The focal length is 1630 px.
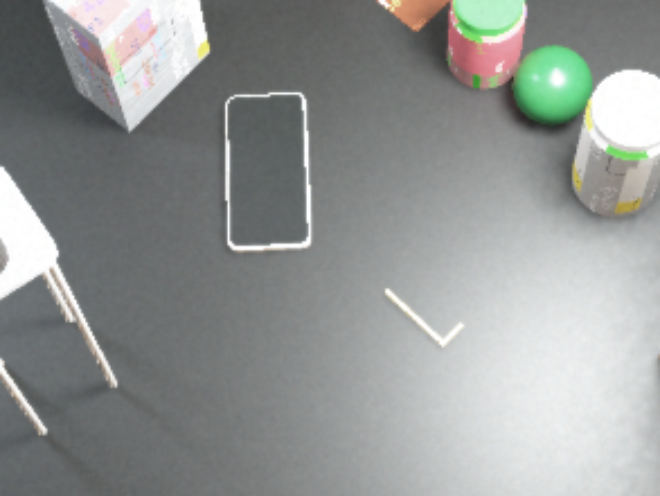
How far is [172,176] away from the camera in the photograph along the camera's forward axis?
1.383m

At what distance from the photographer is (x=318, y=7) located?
144.0 centimetres

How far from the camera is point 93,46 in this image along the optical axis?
4.182 feet

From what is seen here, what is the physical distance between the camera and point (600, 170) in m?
1.280

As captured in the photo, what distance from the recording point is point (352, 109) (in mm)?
1401

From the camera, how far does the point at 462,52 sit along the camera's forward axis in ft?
4.442

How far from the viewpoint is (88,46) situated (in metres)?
1.284

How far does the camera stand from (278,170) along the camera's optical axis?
1.373 metres

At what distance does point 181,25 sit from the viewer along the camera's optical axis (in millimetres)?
1348

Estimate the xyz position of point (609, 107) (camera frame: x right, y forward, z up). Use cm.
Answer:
(21.3, 124.0, 10.7)

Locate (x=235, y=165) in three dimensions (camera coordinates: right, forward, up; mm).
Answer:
(-80, 1376, 69)

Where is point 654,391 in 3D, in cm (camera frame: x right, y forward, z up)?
(25.6, 129.8, -11.3)
